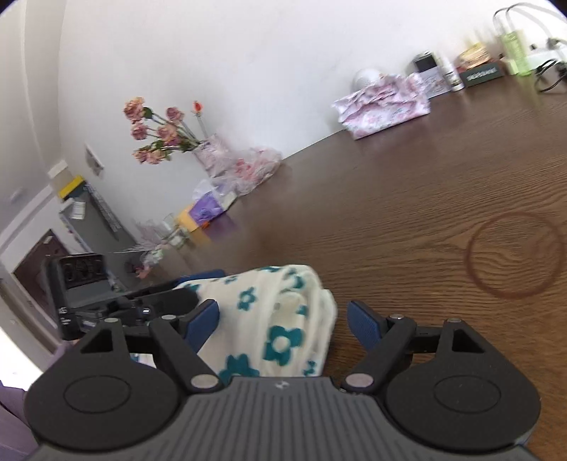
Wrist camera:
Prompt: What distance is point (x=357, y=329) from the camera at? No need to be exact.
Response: The estimated depth of point (x=357, y=329) from the camera is 113 mm.

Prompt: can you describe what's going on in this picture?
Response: a dark gripper is close to a patterned bundle on a brown wooden-looking table. pink flowers, some crinkly plastic and a few small items sit toward the back, near a pale wall. the whole view is tilted and curved by the lens.

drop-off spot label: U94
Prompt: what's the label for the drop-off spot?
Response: it's U94

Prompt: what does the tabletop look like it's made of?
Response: it looks like wood, or a wood-grain finish.

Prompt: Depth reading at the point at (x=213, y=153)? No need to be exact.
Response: The depth of the point at (x=213, y=153) is 983 mm.

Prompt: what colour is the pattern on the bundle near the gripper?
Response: the pattern is teal.

